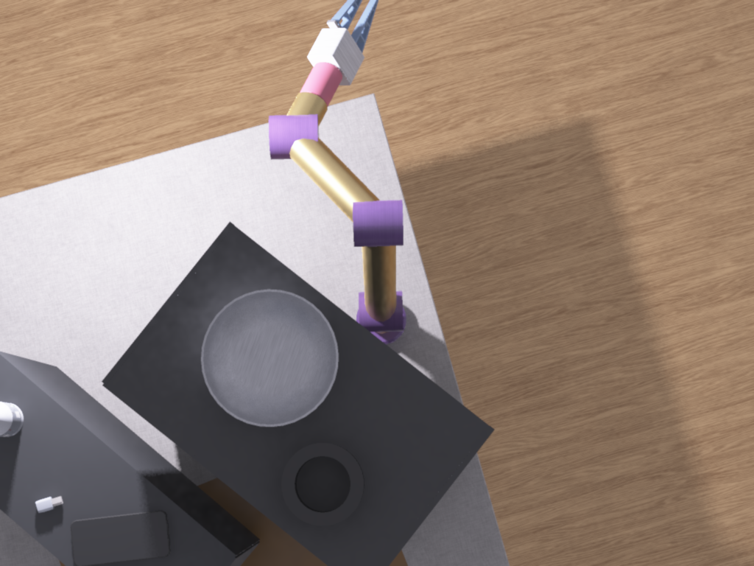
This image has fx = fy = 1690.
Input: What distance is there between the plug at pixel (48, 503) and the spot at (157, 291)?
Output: roughly 2 ft
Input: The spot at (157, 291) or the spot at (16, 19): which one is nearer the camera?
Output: the spot at (157, 291)
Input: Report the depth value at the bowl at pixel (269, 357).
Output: roughly 8 ft
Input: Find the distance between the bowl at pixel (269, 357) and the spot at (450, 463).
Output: roughly 1 ft
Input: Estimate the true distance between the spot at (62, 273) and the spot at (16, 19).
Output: roughly 3 ft
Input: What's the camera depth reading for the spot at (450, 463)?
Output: roughly 8 ft
